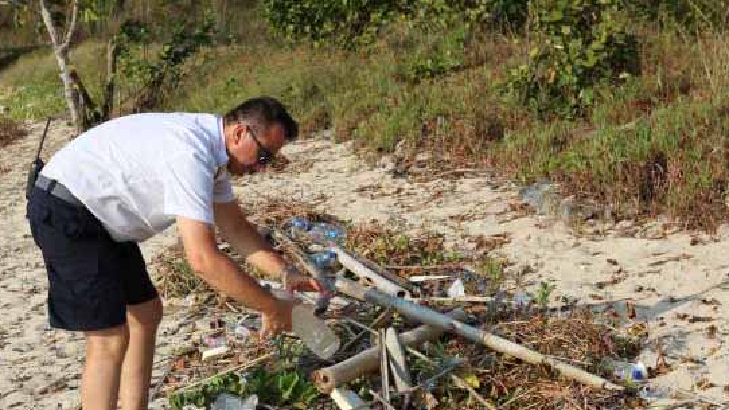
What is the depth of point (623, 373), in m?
4.102
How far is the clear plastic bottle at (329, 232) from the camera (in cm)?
623.4
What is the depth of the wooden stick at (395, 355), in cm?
397.5
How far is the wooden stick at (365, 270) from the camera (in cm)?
510.7
